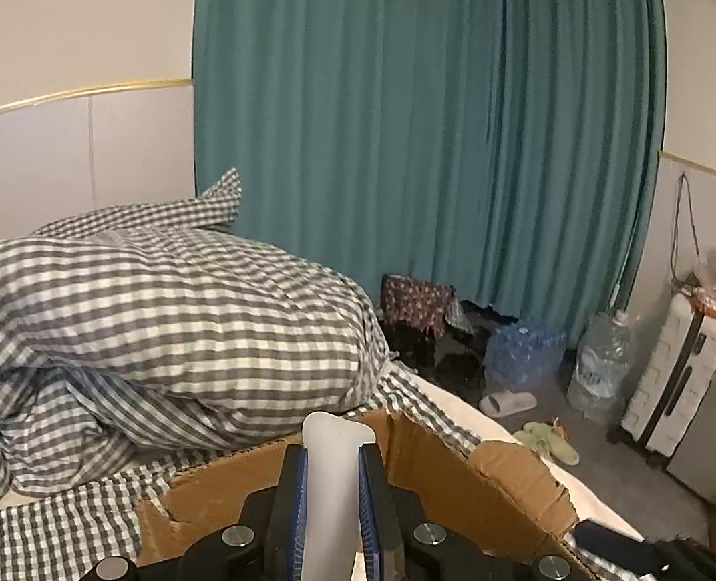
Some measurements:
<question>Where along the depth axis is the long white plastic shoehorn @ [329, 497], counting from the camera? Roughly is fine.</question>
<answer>roughly 12 centimetres</answer>
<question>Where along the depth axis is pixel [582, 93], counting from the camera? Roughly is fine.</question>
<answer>roughly 169 centimetres</answer>
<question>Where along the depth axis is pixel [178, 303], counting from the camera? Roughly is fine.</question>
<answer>roughly 35 centimetres</answer>
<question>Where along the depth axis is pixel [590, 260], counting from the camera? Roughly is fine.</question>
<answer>roughly 183 centimetres</answer>
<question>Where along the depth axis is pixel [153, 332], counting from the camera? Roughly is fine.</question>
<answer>roughly 32 centimetres</answer>
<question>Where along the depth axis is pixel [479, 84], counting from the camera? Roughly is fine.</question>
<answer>roughly 194 centimetres</answer>
